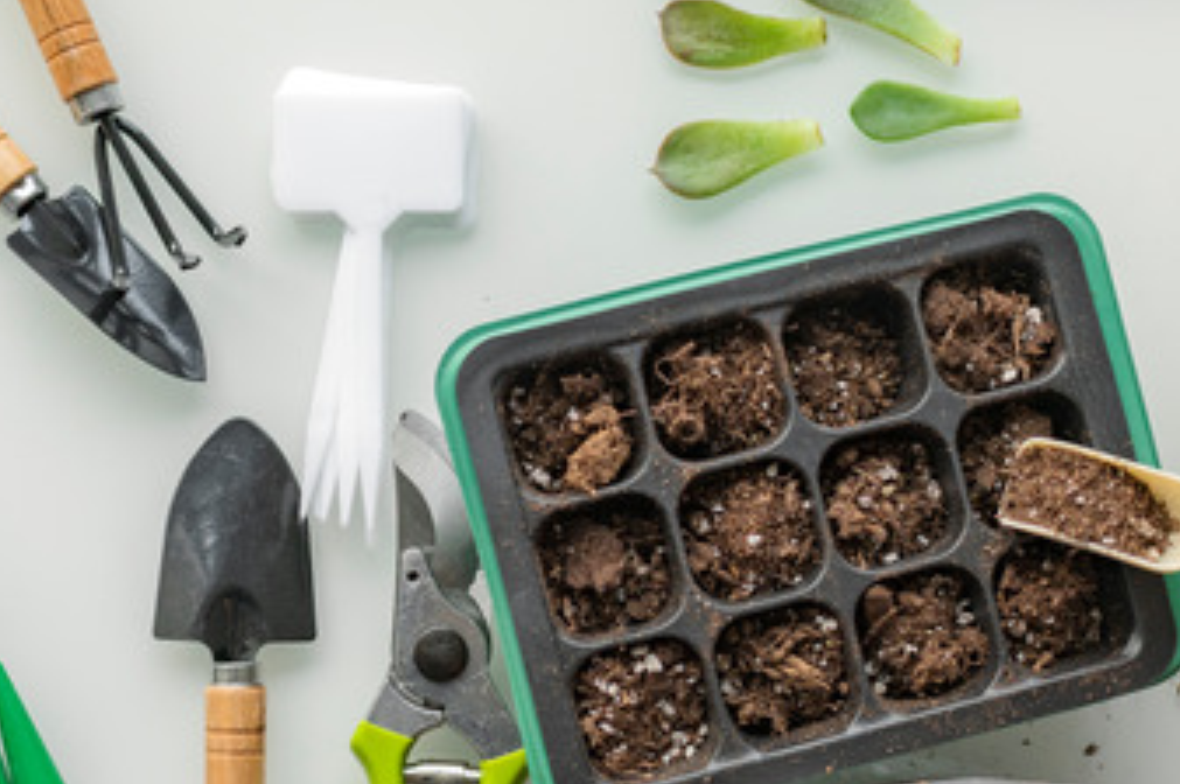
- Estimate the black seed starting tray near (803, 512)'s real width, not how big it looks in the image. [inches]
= 7.3
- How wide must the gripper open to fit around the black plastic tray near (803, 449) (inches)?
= 7.1
